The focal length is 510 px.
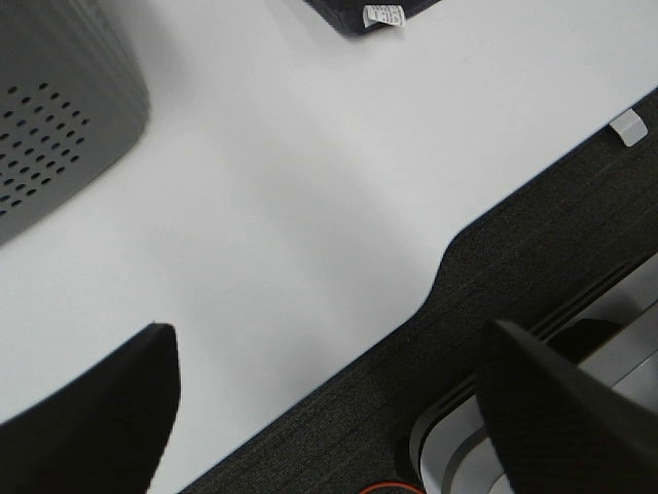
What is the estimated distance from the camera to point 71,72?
25.2cm

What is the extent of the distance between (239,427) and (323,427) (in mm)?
742

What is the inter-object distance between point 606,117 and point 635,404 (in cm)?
30.4

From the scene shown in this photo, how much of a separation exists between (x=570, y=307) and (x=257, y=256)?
2.250 feet

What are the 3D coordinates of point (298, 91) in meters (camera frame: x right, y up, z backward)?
(-0.020, 0.091, -0.348)

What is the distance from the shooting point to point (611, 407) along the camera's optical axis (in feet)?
0.267

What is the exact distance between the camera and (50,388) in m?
0.308

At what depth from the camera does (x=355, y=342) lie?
1.012ft

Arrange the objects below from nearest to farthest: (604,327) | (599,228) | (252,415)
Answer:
(252,415) → (604,327) → (599,228)

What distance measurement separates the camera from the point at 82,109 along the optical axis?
0.275m

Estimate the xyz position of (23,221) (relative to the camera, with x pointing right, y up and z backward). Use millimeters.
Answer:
(-189, 2, -318)

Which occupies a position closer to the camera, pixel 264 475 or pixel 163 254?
pixel 163 254

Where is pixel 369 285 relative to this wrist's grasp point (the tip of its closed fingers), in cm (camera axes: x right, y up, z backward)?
(2.6, -0.6, -19.4)

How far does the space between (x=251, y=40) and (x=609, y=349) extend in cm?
45.7

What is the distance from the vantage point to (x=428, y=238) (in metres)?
0.321

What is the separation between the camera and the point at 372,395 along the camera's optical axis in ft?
3.277

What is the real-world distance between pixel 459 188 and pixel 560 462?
25.4 centimetres

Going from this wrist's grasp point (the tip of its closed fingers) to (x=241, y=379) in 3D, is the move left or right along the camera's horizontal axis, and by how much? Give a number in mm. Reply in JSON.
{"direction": "left", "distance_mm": 51}

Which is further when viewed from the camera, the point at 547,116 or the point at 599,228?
the point at 599,228

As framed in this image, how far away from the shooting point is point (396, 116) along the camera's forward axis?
1.116 ft

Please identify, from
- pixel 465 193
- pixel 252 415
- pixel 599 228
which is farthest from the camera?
pixel 599 228

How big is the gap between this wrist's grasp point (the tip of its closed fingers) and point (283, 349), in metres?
0.194

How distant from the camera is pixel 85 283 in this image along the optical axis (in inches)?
12.69

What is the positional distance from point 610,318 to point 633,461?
2.582ft

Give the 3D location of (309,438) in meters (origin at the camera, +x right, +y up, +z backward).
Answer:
(-0.033, -0.413, -0.985)

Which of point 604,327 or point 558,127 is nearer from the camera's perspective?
point 558,127

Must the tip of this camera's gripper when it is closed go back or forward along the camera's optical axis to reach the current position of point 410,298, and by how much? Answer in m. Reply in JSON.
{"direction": "forward", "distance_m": 0.193}
